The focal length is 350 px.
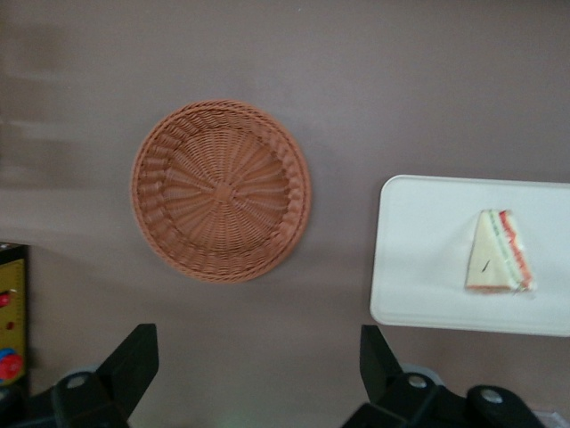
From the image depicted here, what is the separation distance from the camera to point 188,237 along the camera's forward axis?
1.994 ft

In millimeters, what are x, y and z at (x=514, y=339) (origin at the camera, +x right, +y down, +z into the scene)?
(409, 217, 619)

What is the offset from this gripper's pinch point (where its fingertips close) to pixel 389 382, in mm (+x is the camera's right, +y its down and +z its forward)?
(45, 1, -53)

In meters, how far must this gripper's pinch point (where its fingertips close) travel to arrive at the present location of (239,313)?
0.495

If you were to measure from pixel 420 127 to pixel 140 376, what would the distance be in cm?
56.6

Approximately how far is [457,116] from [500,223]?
0.637 feet

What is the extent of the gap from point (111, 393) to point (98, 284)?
0.612 meters

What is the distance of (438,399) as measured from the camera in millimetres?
99

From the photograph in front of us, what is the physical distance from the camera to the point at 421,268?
607mm

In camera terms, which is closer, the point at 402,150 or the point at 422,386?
the point at 422,386

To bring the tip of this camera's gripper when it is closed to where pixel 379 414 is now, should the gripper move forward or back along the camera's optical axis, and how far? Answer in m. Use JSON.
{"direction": "back", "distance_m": 0.080}

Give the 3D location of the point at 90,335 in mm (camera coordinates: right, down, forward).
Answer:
(-378, 225, 659)

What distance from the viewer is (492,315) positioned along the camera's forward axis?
61.3cm

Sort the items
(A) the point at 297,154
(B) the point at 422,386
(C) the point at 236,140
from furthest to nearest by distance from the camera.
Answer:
(C) the point at 236,140 > (A) the point at 297,154 > (B) the point at 422,386

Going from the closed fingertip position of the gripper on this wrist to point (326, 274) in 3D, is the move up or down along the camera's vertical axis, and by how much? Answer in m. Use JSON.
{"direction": "down", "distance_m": 0.047}

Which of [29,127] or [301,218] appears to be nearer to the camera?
[301,218]

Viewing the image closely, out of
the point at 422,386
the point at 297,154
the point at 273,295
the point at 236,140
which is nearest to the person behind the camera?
the point at 422,386

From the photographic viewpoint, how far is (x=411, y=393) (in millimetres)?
98

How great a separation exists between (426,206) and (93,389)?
57.7 centimetres

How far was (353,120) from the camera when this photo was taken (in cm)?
58.0

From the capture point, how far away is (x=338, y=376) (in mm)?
645

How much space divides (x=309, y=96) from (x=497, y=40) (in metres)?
0.312

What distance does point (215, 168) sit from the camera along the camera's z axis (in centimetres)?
58.6

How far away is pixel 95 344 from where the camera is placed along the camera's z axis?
2.168ft

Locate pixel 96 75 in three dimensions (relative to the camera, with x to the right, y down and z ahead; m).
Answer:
(-0.328, -0.246, 0.590)

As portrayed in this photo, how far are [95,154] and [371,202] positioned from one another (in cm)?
49.4
